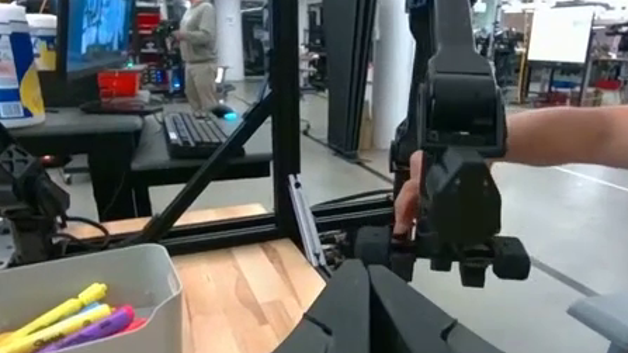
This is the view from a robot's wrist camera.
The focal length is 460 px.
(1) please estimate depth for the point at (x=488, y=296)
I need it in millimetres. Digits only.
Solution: 2142
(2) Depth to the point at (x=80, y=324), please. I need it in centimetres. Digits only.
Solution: 46.2
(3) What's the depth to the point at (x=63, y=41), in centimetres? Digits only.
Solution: 82.3
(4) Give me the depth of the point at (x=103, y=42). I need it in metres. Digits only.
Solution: 1.092
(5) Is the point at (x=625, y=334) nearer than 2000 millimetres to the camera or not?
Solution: yes
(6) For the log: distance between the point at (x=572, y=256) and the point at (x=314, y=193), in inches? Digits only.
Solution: 64.6
